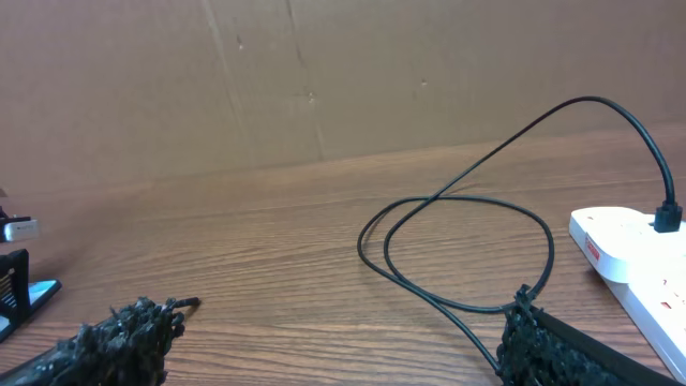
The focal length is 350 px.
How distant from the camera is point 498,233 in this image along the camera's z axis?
0.38 m

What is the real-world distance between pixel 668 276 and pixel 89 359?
1.144ft

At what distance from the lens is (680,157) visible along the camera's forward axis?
1.424ft

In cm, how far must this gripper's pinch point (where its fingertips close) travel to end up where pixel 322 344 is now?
22.8

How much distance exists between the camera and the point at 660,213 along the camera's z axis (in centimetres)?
27.3

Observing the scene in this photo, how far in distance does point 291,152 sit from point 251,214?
178 mm

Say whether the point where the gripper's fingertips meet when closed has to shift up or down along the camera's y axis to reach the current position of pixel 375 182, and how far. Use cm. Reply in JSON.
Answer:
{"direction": "up", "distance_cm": 4.9}

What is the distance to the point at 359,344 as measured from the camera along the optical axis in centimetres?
29.3

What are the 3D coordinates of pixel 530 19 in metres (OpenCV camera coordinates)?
(0.271, -0.245, 0.491)

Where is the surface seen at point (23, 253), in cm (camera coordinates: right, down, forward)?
(-35.7, 7.0, 38.8)

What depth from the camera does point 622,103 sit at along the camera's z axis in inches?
20.47

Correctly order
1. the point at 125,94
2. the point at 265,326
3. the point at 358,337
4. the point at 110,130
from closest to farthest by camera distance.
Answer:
the point at 358,337 < the point at 265,326 < the point at 125,94 < the point at 110,130

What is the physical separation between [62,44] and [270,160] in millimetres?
439

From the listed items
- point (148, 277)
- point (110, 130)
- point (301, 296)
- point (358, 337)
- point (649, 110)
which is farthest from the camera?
point (110, 130)

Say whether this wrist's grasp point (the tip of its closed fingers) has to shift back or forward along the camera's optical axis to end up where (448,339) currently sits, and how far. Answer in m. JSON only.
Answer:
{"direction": "forward", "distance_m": 0.185}

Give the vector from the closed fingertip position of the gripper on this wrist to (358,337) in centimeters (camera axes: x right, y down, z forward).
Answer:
(1.6, 9.0, 20.4)

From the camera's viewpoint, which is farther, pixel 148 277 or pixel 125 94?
pixel 125 94

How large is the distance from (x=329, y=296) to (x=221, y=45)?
470mm

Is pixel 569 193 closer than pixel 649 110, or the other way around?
pixel 569 193

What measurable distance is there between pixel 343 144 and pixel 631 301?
0.46 meters

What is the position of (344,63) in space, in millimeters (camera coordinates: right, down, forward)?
(8, -209, 569)

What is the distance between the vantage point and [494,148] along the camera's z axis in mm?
557

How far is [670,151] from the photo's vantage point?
0.45 metres

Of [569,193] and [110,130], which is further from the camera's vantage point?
[110,130]

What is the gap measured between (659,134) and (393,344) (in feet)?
1.65

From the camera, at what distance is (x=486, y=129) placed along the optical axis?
1.890ft

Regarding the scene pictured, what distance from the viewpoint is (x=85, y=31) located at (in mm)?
623
